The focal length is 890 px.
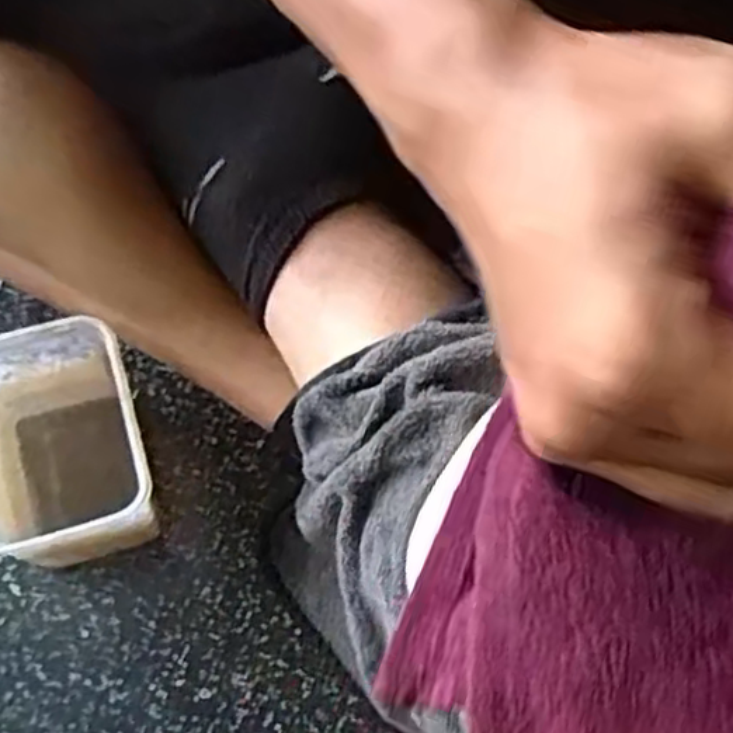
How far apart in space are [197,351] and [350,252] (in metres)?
0.097

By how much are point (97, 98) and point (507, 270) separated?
28.7cm

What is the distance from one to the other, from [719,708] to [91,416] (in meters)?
0.368

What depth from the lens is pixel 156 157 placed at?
0.430 m

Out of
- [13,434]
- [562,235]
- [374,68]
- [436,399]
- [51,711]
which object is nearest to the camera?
[562,235]

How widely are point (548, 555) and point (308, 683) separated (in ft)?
0.768

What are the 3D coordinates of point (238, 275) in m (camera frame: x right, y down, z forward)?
(-0.051, -0.035, 0.396)

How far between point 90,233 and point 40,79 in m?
0.069

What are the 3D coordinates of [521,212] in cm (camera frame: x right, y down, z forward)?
(3.4, -3.1, 19.2)

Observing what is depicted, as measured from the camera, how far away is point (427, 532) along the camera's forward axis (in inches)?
10.44

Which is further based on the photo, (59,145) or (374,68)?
(59,145)

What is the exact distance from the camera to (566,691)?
19.0 cm

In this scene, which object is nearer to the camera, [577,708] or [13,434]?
[577,708]

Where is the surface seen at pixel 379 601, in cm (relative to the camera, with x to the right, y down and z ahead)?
(0.6, 9.2, 33.9)

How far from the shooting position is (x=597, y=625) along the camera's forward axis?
0.193 metres

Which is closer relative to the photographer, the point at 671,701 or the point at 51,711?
the point at 671,701

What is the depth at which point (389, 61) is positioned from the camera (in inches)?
9.37

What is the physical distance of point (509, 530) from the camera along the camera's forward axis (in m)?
0.215

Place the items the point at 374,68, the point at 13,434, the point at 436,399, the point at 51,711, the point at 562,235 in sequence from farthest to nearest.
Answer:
1. the point at 13,434
2. the point at 51,711
3. the point at 436,399
4. the point at 374,68
5. the point at 562,235

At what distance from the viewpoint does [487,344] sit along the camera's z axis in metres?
0.296

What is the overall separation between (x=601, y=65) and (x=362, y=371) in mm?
162

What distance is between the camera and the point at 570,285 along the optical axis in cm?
17.7

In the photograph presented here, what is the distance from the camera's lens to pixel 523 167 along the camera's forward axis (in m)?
0.195
